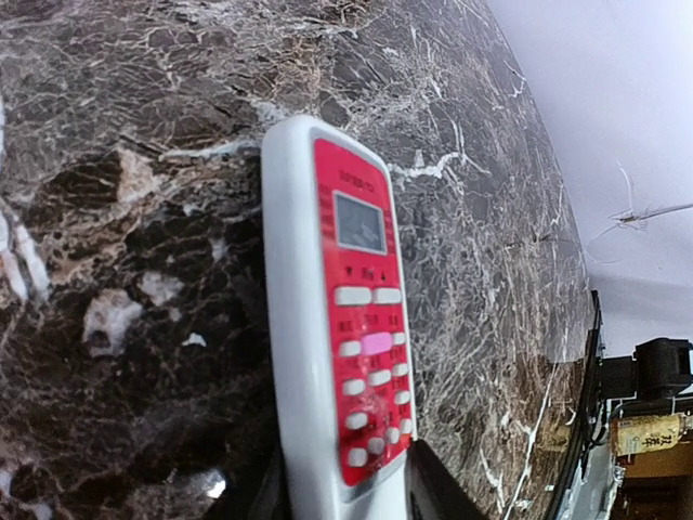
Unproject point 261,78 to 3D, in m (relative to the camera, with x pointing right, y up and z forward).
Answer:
(-0.027, 0.064, 0.118)

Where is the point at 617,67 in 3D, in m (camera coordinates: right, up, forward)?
(0.449, 0.310, 0.419)

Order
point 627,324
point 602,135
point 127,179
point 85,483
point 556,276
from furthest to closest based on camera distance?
point 627,324, point 602,135, point 556,276, point 127,179, point 85,483

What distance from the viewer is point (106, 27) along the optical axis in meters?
0.079

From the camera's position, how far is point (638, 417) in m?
0.573

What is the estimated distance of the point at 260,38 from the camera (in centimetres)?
12.1

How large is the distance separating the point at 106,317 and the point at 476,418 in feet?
0.600

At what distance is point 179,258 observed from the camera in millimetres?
89

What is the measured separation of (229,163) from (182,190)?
18mm

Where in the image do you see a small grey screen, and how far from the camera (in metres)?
(358, 222), 0.108 metres

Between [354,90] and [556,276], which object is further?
[556,276]

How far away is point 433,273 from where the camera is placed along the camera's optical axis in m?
0.170

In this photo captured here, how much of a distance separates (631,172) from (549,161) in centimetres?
19.7

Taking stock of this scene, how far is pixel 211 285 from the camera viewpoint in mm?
94

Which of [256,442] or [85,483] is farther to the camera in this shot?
[256,442]

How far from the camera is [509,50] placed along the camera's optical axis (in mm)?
458

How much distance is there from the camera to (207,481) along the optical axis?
0.267ft

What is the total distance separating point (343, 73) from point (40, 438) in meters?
0.169
